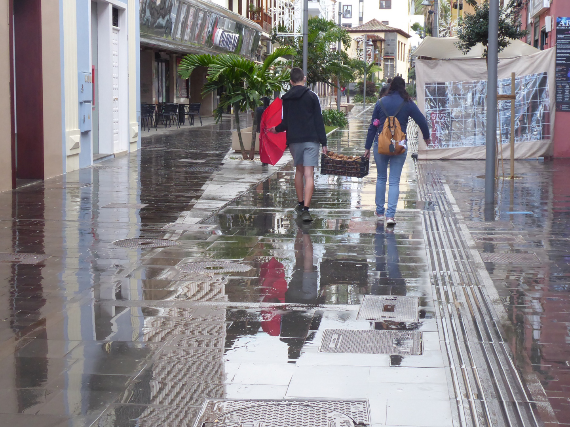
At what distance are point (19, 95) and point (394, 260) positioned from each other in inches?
311

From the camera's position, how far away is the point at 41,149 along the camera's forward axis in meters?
12.1

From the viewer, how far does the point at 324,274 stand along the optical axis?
20.6ft

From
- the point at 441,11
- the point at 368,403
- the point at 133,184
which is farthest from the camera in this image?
the point at 441,11

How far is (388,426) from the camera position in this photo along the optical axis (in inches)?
134

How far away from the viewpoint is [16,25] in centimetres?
1202

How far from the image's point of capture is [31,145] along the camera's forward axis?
39.7ft

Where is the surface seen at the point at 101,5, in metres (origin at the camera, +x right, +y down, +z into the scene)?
(-3.84, -4.37, 15.65)

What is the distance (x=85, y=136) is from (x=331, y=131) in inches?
494

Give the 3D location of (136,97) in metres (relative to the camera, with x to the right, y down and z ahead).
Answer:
(-3.52, -2.75, 17.64)

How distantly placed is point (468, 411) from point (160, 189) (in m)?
8.35

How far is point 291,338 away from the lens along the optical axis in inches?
183

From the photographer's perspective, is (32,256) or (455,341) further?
(32,256)

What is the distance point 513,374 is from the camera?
13.4 feet

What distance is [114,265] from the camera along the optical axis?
659 cm

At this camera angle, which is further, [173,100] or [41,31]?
[173,100]

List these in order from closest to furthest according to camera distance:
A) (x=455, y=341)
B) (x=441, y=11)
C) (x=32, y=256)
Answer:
1. (x=455, y=341)
2. (x=32, y=256)
3. (x=441, y=11)

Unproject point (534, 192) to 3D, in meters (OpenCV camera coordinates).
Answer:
(3.66, -0.31, 10.96)

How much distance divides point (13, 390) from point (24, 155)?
8980mm

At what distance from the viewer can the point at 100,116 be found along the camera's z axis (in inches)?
622

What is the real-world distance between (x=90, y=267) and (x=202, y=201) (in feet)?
12.9

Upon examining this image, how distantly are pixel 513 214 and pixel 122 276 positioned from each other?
508cm
